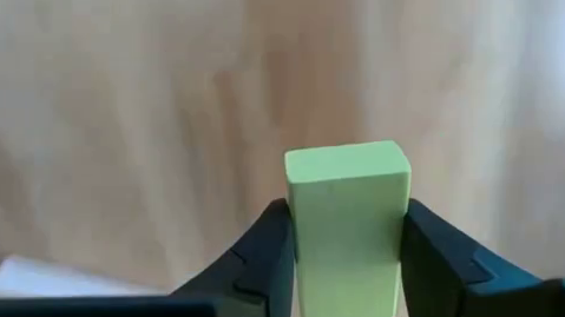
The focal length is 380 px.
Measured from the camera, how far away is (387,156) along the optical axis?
0.09 metres

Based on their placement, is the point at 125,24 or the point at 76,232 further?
the point at 76,232

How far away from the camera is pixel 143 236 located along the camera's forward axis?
143 millimetres

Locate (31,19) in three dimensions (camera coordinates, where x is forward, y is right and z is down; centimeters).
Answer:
(11.0, -7.0, -3.9)

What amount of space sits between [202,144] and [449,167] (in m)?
0.10

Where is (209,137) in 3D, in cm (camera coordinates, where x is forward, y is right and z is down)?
(13.2, -2.5, -0.7)

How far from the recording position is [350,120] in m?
0.14

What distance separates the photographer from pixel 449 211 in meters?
0.16

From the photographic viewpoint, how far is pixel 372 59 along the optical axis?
0.13 m

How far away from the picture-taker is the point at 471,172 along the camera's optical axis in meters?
0.16

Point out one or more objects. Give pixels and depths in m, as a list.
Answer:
- light green block [346,235]: 0.094 m

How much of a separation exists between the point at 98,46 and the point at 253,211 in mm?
75

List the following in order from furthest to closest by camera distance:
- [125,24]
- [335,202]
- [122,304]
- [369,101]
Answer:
[369,101] > [125,24] > [335,202] > [122,304]

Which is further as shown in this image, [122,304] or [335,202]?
[335,202]

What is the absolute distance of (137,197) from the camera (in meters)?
0.14

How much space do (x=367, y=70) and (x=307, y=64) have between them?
22 millimetres

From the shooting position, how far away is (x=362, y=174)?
8.7 centimetres

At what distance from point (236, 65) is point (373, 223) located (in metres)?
0.07
